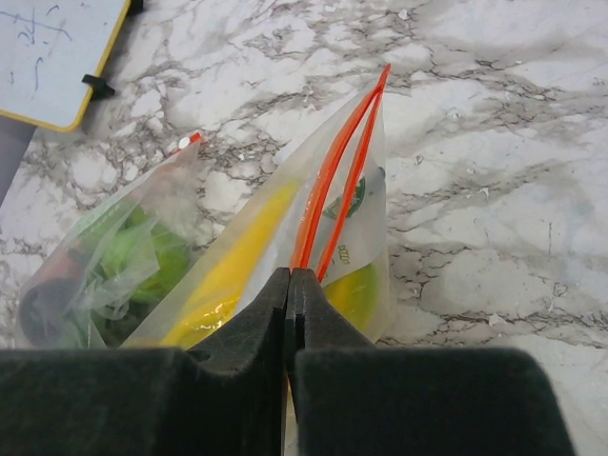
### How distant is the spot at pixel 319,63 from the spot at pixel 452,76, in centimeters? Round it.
About 14 centimeters.

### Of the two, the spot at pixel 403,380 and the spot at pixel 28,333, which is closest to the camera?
The spot at pixel 403,380.

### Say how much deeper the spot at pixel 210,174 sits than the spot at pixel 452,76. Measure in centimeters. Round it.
About 11 centimeters.

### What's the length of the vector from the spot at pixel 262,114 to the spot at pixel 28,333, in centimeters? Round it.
About 30 centimeters.

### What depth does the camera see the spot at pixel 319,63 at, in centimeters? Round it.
About 41 centimeters.

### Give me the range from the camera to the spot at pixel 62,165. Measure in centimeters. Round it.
About 60 centimeters.

